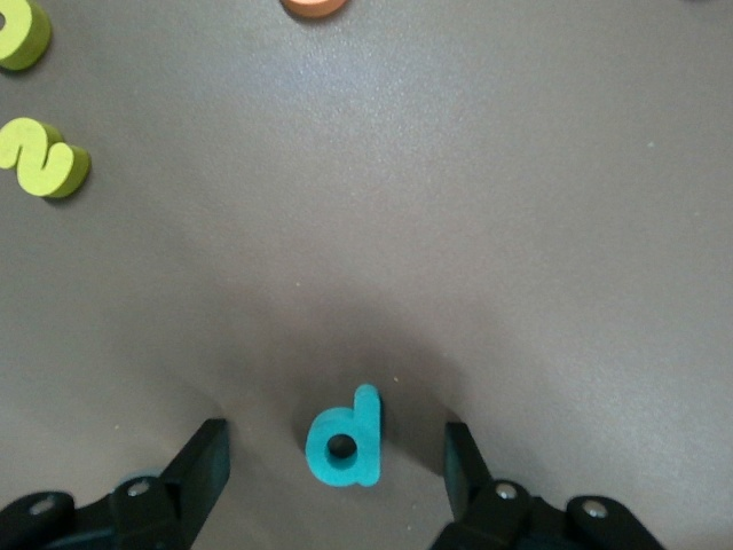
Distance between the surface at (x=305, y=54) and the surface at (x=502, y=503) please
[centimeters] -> Estimated: 14cm.
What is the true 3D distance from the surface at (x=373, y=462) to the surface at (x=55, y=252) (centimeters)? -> Best guess: 13cm.
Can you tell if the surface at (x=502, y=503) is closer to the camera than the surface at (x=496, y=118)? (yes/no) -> yes
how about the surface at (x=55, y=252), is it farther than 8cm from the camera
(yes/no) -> yes
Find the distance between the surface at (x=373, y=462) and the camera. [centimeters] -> About 14cm.
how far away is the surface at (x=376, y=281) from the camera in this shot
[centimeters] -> Depth: 15cm.
